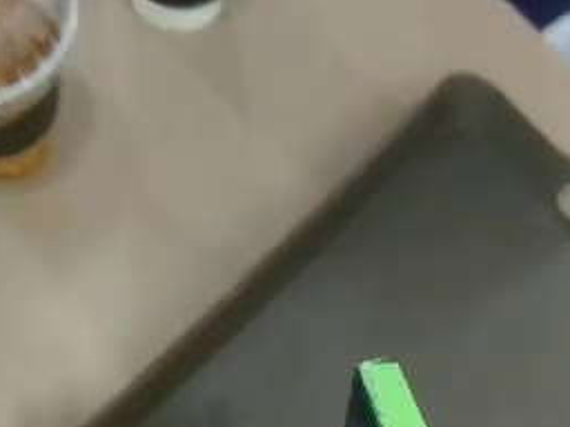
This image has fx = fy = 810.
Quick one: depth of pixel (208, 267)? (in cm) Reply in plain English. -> Seen from the camera, pixel (208, 267) lies at a depth of 44.6 centimetres.
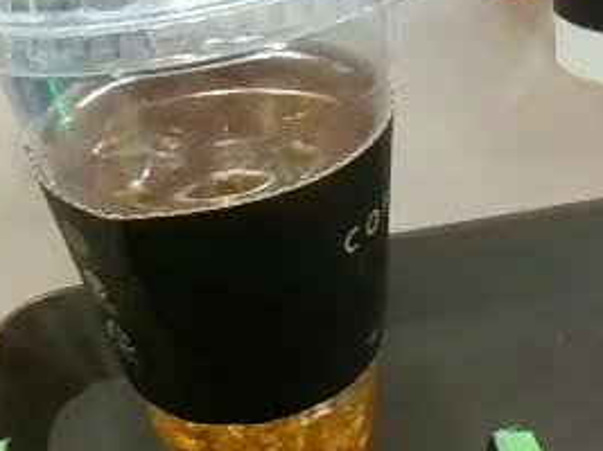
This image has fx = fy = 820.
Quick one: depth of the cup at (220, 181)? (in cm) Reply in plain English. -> Seen from the camera, the cup at (220, 181) lies at a depth of 13.5 centimetres.
